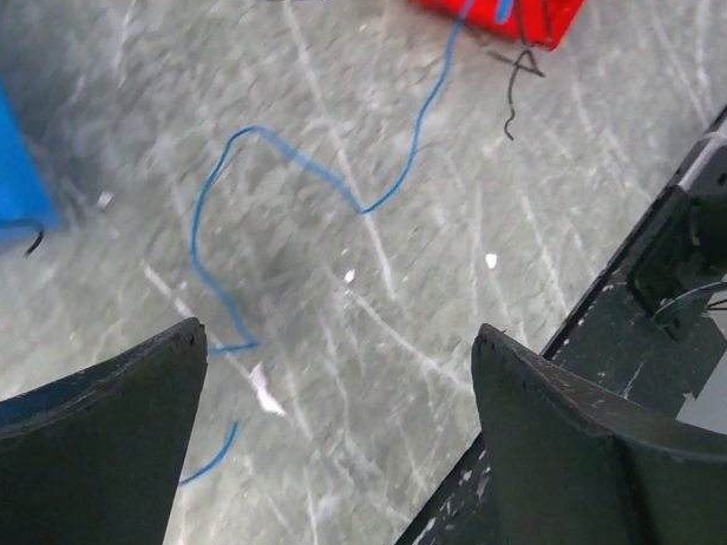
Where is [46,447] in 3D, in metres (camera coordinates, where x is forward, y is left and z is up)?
(0.072, 0.046, -0.025)

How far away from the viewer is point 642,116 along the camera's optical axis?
439 mm

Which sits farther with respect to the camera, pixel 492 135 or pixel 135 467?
pixel 492 135

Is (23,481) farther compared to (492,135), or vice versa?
(492,135)

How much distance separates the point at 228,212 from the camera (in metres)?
0.292

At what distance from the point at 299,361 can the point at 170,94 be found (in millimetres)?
170

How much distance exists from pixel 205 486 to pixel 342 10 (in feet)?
1.006

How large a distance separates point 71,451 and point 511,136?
36.3 cm

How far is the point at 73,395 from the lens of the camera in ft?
0.289

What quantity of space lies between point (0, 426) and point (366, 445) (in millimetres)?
250

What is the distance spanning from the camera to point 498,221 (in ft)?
1.192

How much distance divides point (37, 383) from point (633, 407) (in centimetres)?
25.9

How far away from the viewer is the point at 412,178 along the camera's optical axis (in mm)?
342

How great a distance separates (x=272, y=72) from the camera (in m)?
0.315

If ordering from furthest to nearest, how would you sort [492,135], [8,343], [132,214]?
1. [492,135]
2. [132,214]
3. [8,343]

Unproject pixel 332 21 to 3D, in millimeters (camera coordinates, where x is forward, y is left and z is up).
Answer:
(337, 21, 167)

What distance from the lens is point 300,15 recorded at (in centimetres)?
32.8

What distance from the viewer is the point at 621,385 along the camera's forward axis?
1.244ft

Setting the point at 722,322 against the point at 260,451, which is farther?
the point at 722,322

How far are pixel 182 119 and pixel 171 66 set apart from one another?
3.2 centimetres

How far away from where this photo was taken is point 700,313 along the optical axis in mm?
416

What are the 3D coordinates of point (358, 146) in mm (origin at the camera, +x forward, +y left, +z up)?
(330, 3, 81)

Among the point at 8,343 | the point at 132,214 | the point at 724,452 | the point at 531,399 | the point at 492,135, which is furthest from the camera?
the point at 492,135
